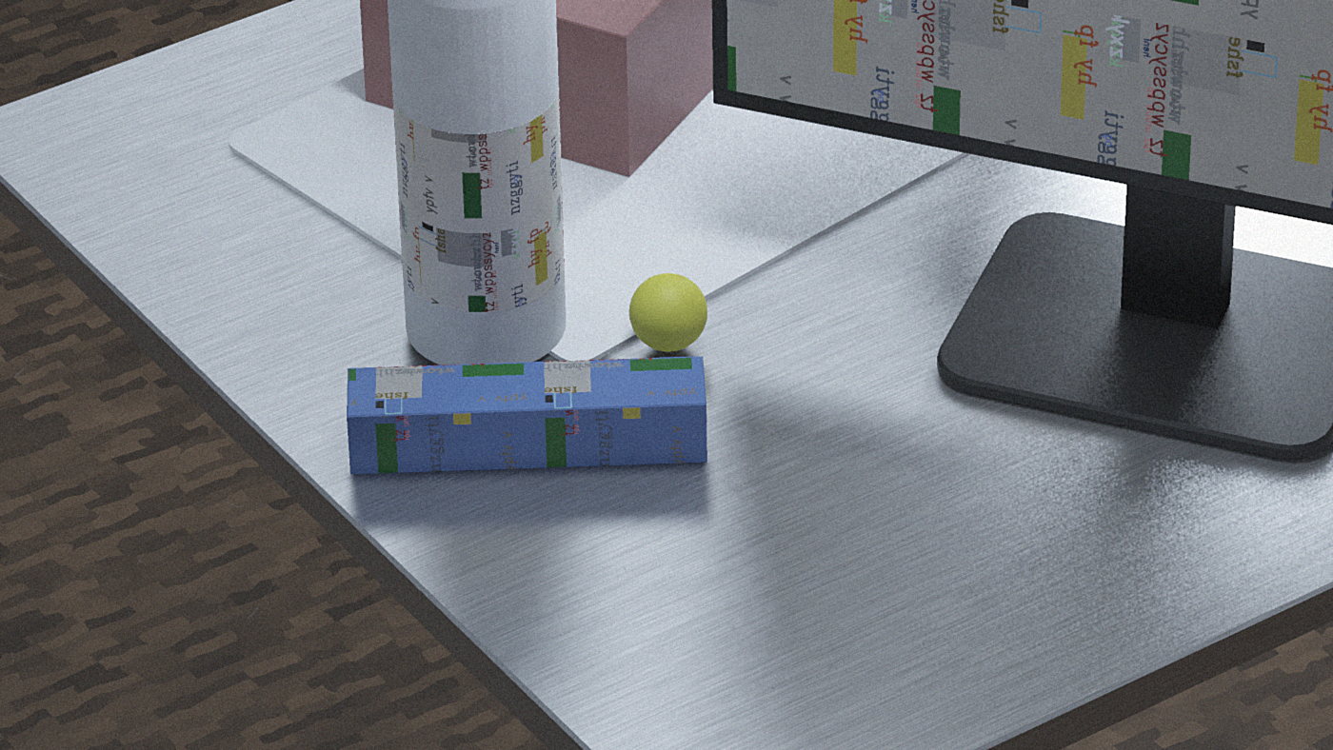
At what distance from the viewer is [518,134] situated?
269.6 centimetres

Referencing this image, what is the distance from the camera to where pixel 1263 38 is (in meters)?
2.660

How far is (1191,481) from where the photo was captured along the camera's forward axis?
8.852 ft

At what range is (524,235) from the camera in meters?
2.735

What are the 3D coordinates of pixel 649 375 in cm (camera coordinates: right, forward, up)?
(-0.9, 271.4, 0.0)

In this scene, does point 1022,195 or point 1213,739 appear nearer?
point 1022,195

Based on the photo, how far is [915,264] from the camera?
9.384ft

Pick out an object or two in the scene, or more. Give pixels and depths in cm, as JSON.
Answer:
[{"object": "ball", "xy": [667, 312], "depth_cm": 276.4}]

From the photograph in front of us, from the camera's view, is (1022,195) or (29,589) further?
(29,589)

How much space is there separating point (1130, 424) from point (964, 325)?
11.8cm

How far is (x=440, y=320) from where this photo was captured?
9.078 ft

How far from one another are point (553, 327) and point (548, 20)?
0.637 feet

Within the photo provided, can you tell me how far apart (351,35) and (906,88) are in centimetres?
43.7

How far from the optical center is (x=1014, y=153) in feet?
9.055

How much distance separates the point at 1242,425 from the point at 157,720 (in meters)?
1.228

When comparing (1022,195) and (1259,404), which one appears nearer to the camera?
(1259,404)

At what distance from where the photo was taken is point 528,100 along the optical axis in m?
2.689

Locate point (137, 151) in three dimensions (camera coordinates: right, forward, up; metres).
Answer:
(-0.305, 2.962, 0.129)
